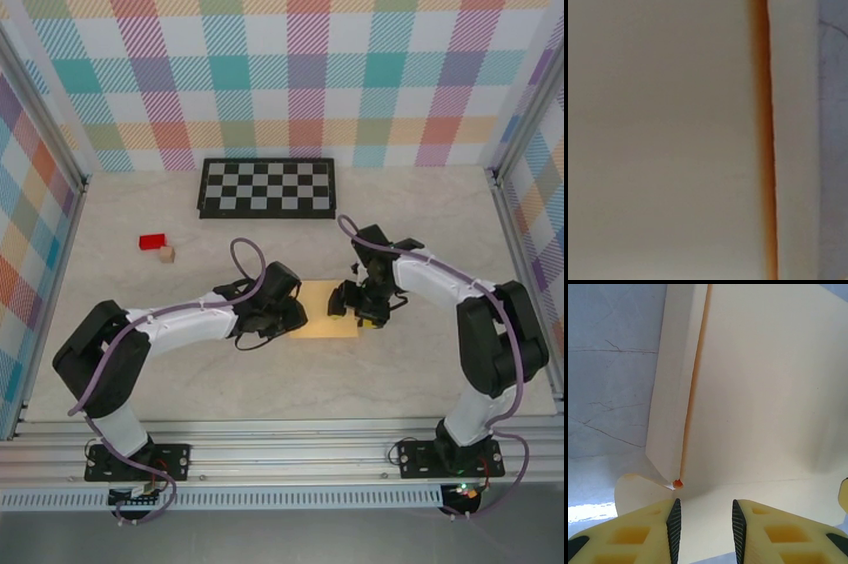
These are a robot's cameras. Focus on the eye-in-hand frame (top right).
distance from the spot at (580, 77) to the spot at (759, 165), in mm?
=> Around 33 mm, point to point.
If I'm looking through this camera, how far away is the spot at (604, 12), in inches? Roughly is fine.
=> Approximately 3 in.
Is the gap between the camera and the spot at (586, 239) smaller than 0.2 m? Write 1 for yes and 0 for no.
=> 1
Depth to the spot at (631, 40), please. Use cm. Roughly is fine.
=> Somewhere near 8 cm.
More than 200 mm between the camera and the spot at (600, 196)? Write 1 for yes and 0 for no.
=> 0
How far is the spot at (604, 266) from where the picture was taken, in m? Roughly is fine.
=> About 0.10 m.
